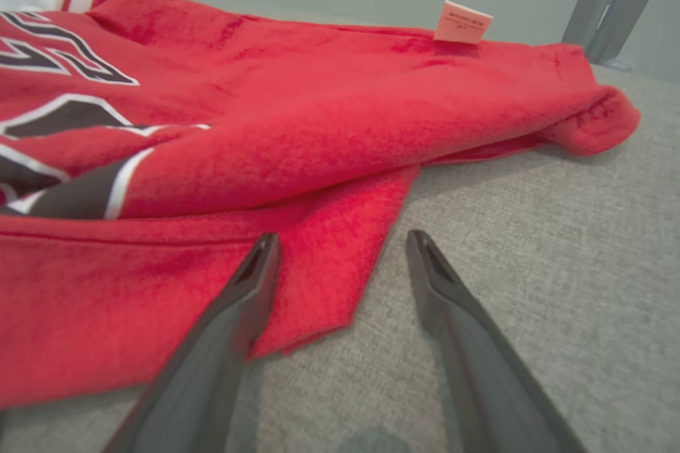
Q: Assuming grippers parked at each side edge of the image and the closer one picks things up, will the left gripper pick up the red cloth at (58, 300)?
A: yes
Q: Pulling the tag at (464, 23) to centre it in the picture: is the trailing edge its left or right side?
A: right
